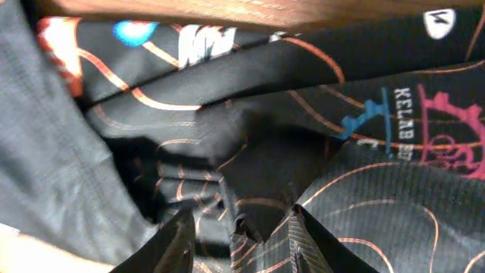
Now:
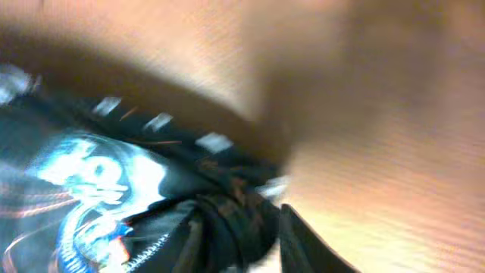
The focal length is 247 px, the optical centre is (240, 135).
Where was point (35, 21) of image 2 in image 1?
out of view
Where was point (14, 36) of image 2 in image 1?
out of view
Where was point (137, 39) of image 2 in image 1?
out of view
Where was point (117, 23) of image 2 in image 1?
out of view
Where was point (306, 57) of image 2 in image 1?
out of view
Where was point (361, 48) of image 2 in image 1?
out of view
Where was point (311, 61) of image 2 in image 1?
out of view
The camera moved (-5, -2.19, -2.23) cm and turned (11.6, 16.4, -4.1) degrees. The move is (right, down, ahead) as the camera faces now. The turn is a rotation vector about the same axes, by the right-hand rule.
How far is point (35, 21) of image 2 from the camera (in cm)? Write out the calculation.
Match in image 1: out of view, so can't triangulate
Estimated depth ≈ 11.7 cm
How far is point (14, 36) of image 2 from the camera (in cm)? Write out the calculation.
Match in image 1: out of view, so can't triangulate
Estimated depth ≈ 11.9 cm
